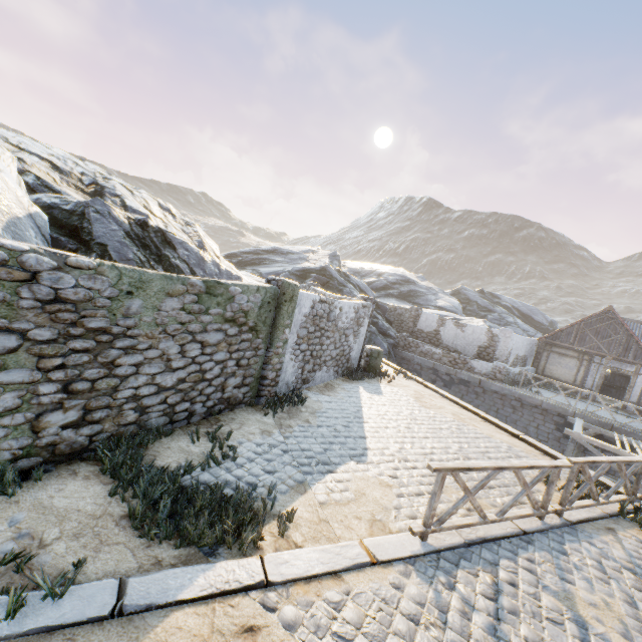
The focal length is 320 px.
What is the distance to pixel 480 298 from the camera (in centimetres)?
4066

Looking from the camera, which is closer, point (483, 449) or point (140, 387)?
point (140, 387)

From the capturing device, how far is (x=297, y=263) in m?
28.6

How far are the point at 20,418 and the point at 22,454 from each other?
1.73 feet

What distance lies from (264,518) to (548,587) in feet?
13.4

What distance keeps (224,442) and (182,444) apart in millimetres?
742

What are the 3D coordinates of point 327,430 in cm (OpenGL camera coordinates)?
(16, -261, -763)

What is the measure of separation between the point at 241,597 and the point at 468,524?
359cm

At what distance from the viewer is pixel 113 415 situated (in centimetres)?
511

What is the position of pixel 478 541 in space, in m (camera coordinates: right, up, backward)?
(2.46, -3.43, -5.00)

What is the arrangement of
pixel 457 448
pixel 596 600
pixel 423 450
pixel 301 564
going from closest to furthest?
pixel 301 564 < pixel 596 600 < pixel 423 450 < pixel 457 448

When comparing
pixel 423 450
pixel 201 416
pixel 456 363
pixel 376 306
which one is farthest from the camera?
pixel 376 306

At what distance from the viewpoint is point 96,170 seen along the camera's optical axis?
14.8 meters

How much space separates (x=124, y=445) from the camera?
513 cm

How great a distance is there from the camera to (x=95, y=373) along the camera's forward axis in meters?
4.72

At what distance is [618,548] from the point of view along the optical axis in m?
5.76

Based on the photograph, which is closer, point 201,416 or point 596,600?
point 596,600

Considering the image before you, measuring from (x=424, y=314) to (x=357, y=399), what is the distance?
1434cm

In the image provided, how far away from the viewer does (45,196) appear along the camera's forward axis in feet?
27.6

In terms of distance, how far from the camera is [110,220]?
7594 mm

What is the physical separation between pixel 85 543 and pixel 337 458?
417 cm

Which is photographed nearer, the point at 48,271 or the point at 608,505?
the point at 48,271

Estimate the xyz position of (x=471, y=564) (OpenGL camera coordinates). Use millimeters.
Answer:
(2151, -3466, -4574)
